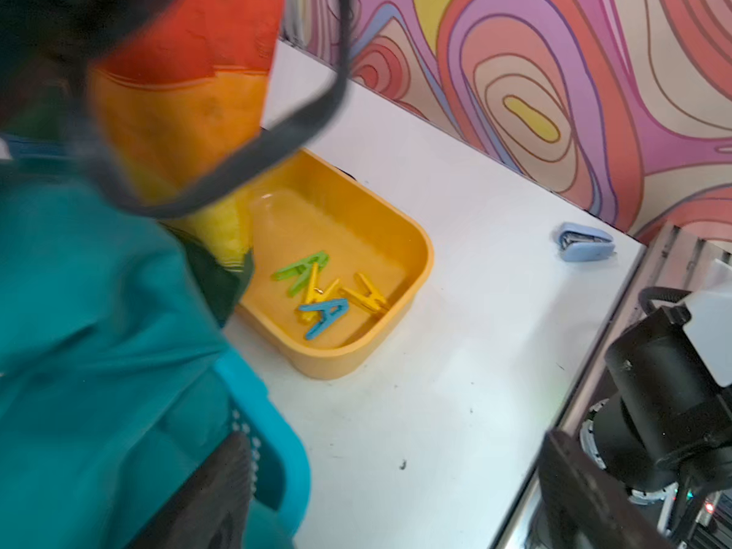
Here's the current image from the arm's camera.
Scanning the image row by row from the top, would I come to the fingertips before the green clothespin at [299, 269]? No
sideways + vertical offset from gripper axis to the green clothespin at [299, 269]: Left 3.9 inches, then down 5.7 inches
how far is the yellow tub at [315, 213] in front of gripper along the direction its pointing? 14.8 inches
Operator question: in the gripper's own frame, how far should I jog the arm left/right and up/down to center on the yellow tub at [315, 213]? Left 3.6 inches, then down 4.7 inches
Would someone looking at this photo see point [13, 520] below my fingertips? Yes
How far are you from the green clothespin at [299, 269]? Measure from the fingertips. 13.6 inches
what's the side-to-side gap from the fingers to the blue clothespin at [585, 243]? Right 8.4 inches
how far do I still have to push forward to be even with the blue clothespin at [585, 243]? 13.3 inches
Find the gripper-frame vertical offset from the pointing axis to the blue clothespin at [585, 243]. Down 5.4 inches
